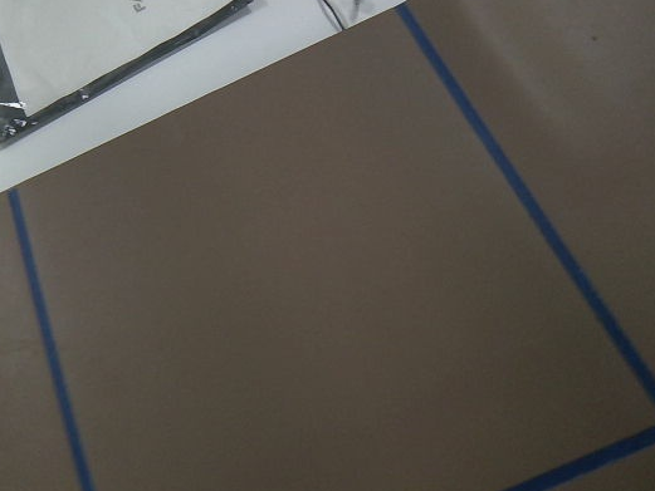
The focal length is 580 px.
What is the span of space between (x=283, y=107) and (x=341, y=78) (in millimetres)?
57

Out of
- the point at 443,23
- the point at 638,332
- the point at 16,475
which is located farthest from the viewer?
the point at 443,23

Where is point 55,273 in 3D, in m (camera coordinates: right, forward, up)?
(-0.236, 0.499, -0.024)

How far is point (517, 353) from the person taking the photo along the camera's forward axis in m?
0.418

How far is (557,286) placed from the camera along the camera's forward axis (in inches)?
16.85

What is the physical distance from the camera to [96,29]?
72.0 cm

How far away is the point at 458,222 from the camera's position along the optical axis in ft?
1.496

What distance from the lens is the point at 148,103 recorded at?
2.206ft

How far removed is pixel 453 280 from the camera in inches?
17.40

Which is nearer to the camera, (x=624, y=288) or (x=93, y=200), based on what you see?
(x=624, y=288)

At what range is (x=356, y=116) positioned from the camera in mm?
501

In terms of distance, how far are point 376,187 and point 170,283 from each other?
187mm

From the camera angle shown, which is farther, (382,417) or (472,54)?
(472,54)

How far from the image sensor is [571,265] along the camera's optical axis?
1.414 feet

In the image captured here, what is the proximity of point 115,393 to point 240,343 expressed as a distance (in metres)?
0.108

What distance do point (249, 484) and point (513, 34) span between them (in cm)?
41.8

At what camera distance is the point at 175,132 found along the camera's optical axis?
52.6 centimetres

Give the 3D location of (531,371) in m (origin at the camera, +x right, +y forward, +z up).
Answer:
(0.141, 0.413, -0.087)

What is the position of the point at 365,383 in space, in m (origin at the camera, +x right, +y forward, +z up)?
(0.027, 0.428, -0.101)

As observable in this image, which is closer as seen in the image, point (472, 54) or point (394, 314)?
point (394, 314)

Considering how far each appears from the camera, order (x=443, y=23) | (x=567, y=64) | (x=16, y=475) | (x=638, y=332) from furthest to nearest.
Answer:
(x=443, y=23) > (x=567, y=64) > (x=16, y=475) > (x=638, y=332)

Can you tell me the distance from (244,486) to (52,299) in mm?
229

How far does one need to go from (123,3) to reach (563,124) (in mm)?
555
